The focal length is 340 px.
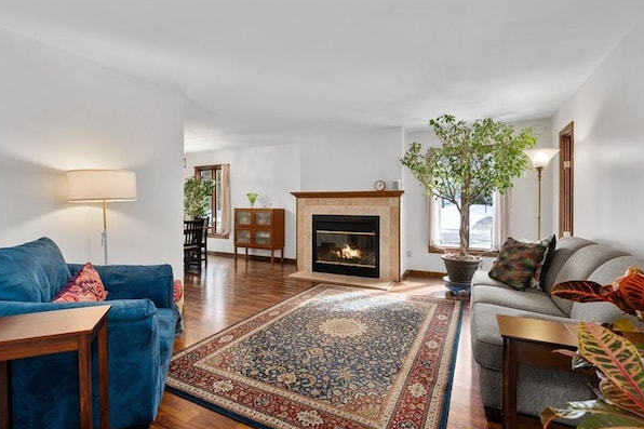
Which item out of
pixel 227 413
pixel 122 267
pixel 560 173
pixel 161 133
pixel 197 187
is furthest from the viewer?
pixel 197 187

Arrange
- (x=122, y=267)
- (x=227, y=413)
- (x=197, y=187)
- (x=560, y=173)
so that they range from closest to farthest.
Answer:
1. (x=227, y=413)
2. (x=122, y=267)
3. (x=560, y=173)
4. (x=197, y=187)

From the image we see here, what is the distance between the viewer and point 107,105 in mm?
3028

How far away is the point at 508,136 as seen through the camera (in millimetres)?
4010

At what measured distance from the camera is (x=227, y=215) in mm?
7599

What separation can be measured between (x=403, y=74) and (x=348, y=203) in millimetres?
2616

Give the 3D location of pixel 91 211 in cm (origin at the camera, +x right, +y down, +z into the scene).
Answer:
(-200, -3, 295)

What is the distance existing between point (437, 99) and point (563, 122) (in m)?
1.61

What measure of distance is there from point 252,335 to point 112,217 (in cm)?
167

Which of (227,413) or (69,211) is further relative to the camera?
(69,211)

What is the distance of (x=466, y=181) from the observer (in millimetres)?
4245

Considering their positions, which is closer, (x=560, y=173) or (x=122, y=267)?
(x=122, y=267)

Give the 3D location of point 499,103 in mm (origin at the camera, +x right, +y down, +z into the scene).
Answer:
(2107, -1321, 4092)

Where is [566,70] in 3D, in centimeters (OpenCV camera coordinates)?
(222, -130, 313)

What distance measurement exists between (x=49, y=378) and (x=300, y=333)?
193 cm

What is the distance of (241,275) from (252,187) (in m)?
2.26

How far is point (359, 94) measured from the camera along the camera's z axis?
3.80m

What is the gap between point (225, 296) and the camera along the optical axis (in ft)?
14.3

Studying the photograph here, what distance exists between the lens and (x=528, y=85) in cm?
352

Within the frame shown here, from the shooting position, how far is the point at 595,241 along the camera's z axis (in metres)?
3.09

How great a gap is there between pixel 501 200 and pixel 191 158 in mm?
6502

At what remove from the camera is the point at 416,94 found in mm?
3788
